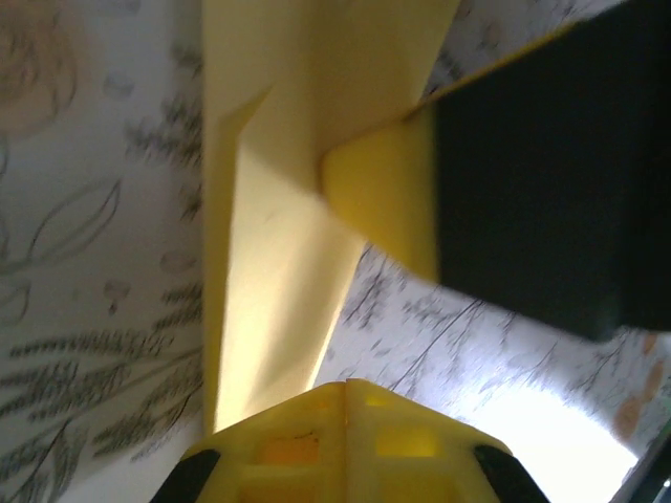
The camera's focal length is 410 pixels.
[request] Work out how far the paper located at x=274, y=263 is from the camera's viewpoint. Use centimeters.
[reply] about 10.1 centimeters
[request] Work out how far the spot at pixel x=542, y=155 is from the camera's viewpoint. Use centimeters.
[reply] about 6.5 centimeters
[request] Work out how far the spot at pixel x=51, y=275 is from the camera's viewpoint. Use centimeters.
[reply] about 7.8 centimeters
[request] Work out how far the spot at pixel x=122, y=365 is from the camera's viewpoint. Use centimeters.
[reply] about 8.8 centimeters
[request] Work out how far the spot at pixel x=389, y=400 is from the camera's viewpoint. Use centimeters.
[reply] about 8.0 centimeters
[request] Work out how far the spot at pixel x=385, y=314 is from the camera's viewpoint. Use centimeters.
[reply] about 12.7 centimeters
